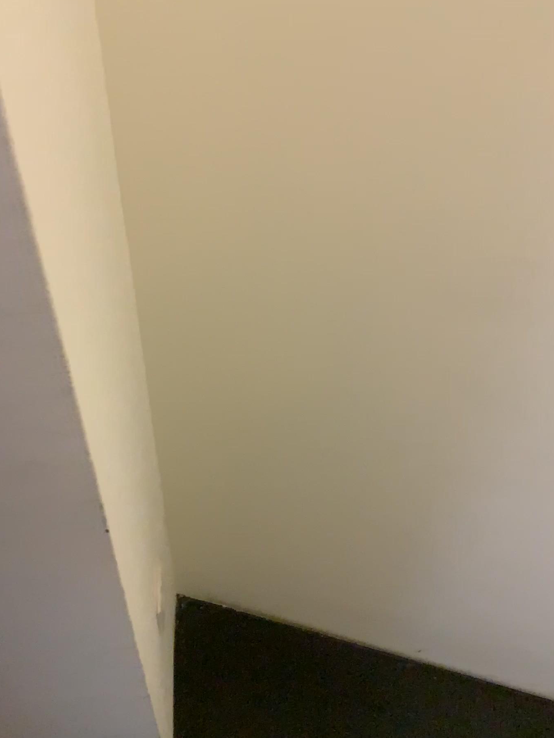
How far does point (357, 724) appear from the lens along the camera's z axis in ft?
4.33

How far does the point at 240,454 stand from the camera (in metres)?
1.10

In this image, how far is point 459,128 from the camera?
64 cm

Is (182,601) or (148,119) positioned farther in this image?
(182,601)

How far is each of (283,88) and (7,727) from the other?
0.93 meters

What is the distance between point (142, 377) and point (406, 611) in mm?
718

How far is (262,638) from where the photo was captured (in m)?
1.44

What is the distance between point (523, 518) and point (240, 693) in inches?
28.3

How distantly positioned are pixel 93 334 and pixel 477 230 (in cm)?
42

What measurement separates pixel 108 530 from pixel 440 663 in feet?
3.39

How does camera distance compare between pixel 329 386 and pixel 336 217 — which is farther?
pixel 329 386

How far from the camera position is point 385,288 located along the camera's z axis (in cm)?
80

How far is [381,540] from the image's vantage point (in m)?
1.16

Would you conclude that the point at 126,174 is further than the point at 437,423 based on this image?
No

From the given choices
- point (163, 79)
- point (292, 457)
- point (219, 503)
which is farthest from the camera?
point (219, 503)

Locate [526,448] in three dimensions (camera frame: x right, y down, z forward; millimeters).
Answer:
(345, 109, 910)

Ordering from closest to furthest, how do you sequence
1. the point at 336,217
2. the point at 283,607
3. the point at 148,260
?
the point at 336,217, the point at 148,260, the point at 283,607

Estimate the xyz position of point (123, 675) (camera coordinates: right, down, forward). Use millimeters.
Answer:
(-200, 401, 860)

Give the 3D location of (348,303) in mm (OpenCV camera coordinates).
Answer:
(90, -83, 832)

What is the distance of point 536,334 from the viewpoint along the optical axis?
78cm

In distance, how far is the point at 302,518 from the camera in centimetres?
118

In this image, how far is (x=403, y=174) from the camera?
0.69 m

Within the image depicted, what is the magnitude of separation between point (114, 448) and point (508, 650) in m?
0.98
